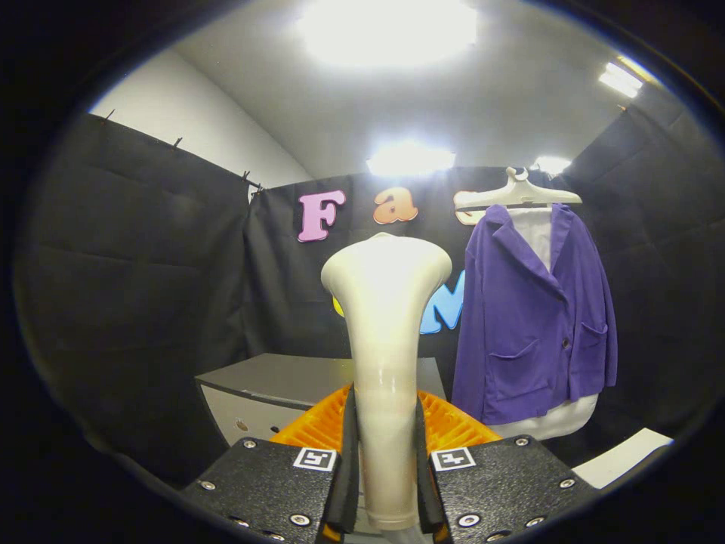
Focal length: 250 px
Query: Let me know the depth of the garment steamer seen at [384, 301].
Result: approx. 0.4ft
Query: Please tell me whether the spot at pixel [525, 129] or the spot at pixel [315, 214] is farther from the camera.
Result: the spot at pixel [525, 129]
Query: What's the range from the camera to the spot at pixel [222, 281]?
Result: approx. 3.3ft
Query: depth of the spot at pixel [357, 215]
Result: approx. 4.1ft
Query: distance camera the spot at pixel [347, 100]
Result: approx. 5.6ft
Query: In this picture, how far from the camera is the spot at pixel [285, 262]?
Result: approx. 3.9ft
